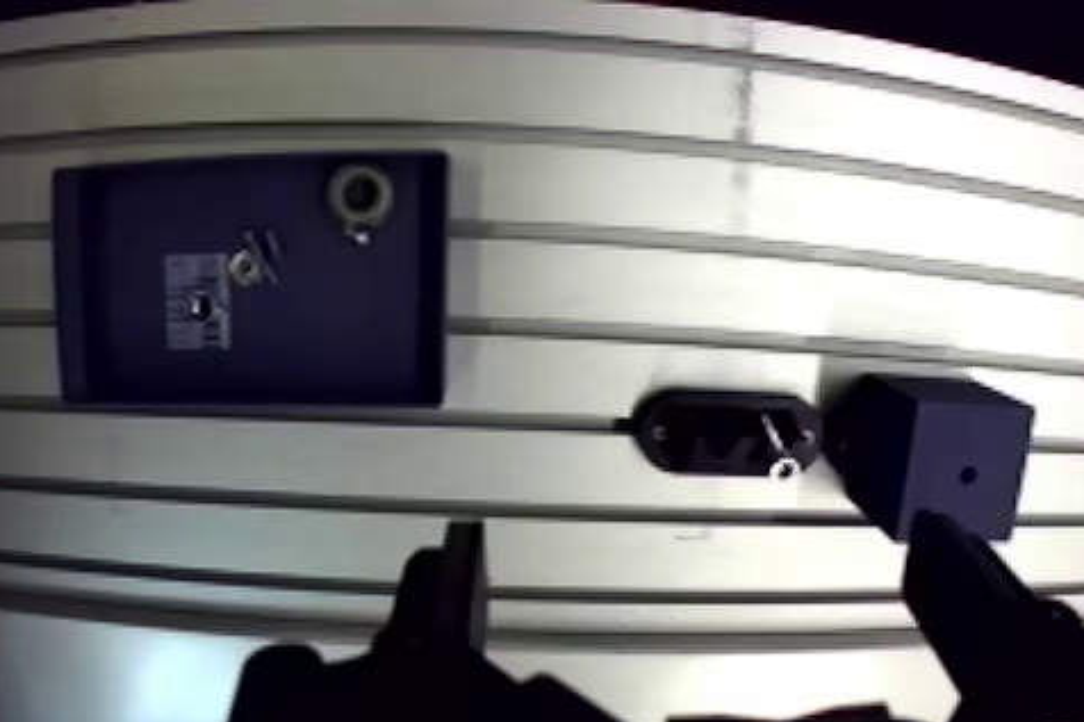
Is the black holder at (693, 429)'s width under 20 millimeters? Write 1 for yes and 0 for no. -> 0
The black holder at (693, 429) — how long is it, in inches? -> 4.2 inches.
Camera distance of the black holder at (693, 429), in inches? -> 17.8 inches.
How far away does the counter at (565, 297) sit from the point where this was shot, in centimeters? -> 44.8 centimeters.
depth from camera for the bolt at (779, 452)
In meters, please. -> 0.451 meters.
